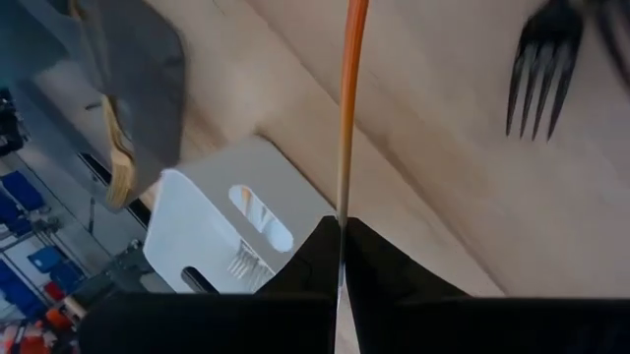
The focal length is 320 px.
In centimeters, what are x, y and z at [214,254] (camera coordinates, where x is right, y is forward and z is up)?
(-11.1, 34.2, -8.0)

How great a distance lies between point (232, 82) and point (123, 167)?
148 mm

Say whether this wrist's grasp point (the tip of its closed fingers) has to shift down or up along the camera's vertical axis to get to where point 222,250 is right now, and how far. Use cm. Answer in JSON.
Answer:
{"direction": "down", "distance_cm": 5.7}

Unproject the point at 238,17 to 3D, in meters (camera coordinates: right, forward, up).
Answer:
(-0.052, 0.212, 0.109)

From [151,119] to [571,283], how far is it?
0.311 meters

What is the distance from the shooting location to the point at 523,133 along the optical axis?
0.153 m

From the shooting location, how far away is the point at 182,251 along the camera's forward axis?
1.064 feet

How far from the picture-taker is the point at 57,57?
0.352 meters

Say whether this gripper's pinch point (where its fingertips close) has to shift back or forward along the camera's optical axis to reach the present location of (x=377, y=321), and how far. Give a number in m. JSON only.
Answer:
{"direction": "back", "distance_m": 0.040}

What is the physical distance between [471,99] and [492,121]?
0.015 metres

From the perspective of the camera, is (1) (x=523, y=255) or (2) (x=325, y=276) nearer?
(2) (x=325, y=276)

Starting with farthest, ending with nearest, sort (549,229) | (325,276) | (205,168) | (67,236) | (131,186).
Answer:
(67,236) > (131,186) > (205,168) > (549,229) > (325,276)

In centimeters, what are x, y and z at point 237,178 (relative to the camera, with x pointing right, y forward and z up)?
(-5.7, 22.8, 0.1)

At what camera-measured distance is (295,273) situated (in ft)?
0.216

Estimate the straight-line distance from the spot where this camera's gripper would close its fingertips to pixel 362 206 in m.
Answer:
0.123

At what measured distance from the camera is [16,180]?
3097mm

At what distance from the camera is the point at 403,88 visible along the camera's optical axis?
0.175 meters

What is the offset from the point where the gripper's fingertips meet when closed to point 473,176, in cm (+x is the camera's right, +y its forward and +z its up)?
(7.7, 6.7, 2.1)

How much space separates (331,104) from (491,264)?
0.142 m

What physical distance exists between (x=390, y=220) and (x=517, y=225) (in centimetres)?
7.7

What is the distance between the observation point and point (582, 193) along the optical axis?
152 mm

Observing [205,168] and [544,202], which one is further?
[205,168]

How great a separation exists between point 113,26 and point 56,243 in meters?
3.629

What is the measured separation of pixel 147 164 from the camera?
0.295 m

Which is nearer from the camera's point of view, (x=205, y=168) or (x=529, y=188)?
(x=529, y=188)

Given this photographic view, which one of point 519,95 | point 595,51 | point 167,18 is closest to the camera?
point 595,51

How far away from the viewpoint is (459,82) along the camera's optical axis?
15.8 cm
